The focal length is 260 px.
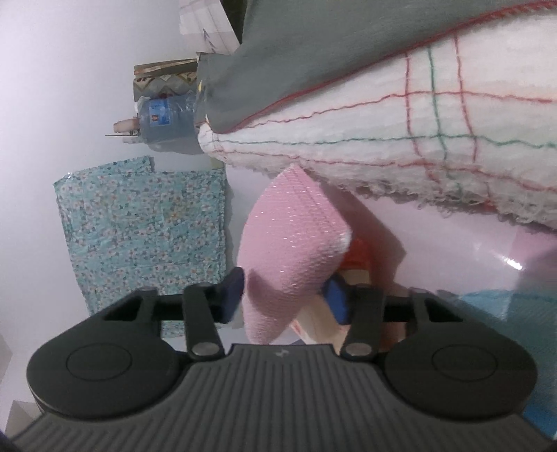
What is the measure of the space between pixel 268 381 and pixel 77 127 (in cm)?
178.5

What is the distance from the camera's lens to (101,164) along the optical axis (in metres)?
1.311

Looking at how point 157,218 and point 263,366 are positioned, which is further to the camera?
point 157,218

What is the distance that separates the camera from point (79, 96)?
112.5 centimetres

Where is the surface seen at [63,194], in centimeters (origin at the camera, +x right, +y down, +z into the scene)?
(-142.5, -10.9, 125.9)

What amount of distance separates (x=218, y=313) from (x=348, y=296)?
4.7cm

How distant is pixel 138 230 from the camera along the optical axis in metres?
1.509

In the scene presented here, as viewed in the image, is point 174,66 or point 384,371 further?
point 174,66

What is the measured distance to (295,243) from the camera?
4.05 inches

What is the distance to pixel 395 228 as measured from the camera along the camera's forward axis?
11.1 centimetres

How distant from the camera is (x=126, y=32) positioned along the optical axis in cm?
111.6

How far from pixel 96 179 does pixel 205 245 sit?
2.812ft

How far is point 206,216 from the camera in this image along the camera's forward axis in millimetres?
1644

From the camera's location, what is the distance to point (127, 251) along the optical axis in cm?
151.6

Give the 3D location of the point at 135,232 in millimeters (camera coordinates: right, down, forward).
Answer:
(-949, 137, 1504)

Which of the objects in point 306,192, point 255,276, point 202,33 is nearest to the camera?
point 306,192

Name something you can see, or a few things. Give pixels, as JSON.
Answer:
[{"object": "white checked towel", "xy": [418, 138]}]

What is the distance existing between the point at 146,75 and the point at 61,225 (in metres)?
1.134
